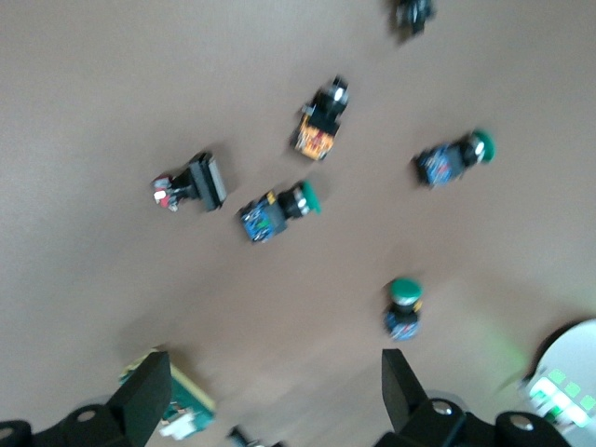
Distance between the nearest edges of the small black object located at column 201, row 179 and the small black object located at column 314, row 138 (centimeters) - 7.4cm
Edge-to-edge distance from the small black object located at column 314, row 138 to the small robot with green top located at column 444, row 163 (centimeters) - 10.2cm
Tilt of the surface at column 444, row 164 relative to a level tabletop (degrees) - 8°
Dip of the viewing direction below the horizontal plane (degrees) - 64°
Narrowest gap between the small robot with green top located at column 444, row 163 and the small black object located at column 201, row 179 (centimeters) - 20.3cm
